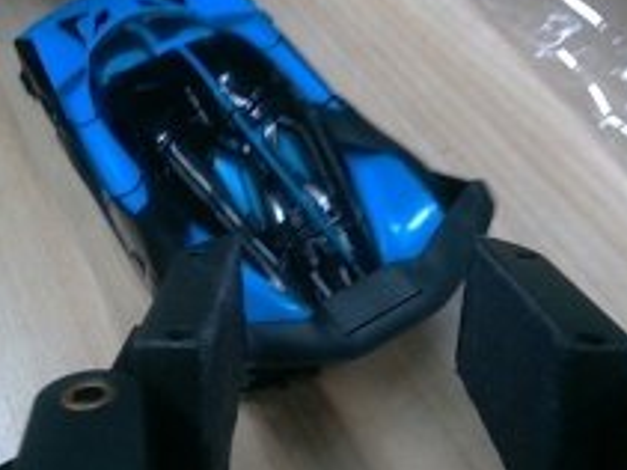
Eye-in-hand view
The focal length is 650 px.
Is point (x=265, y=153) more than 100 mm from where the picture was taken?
yes
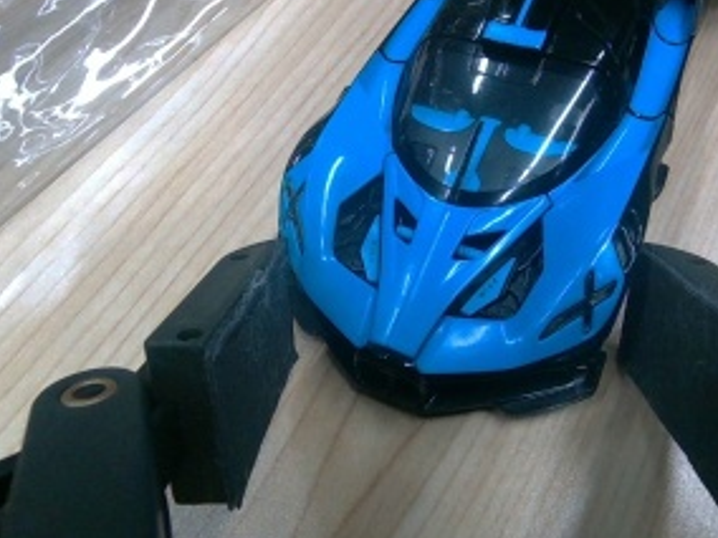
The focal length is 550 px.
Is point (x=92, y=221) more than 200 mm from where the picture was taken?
no
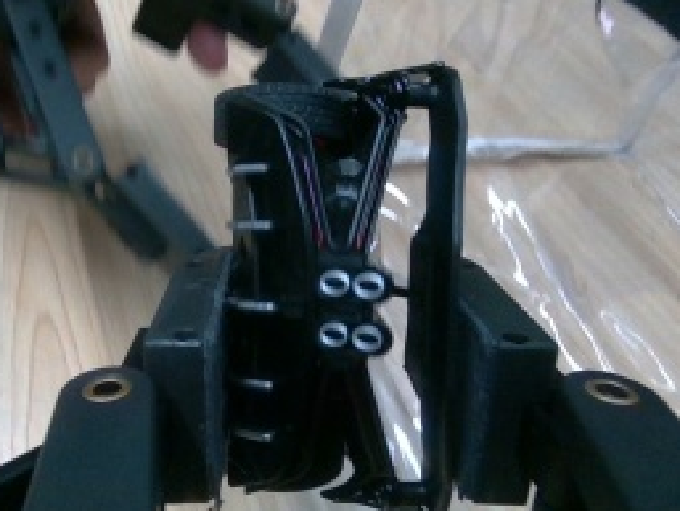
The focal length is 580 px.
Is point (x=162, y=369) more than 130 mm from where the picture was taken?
no
